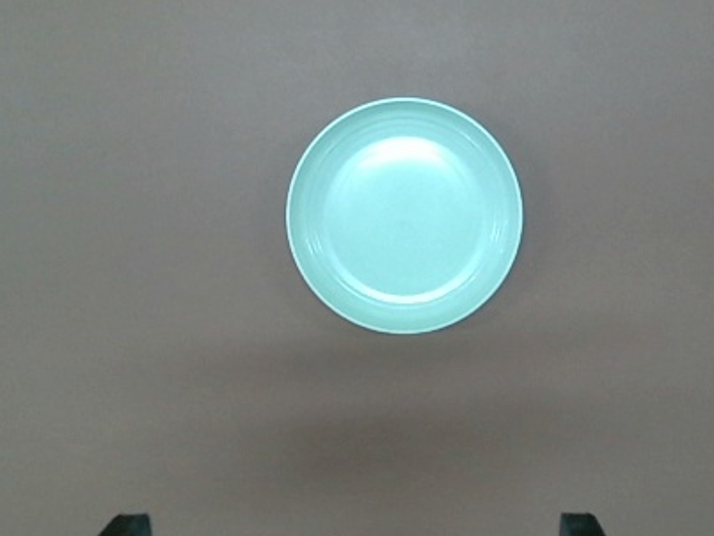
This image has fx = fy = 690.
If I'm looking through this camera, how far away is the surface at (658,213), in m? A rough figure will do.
About 0.58m.
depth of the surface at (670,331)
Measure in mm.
Roughly 597mm.
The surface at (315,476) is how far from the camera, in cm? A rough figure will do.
Its depth is about 64cm.
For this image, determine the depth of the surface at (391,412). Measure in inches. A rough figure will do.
That's 25in.
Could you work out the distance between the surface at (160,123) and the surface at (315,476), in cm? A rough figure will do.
Roughly 34cm.
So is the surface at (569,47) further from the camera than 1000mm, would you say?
no
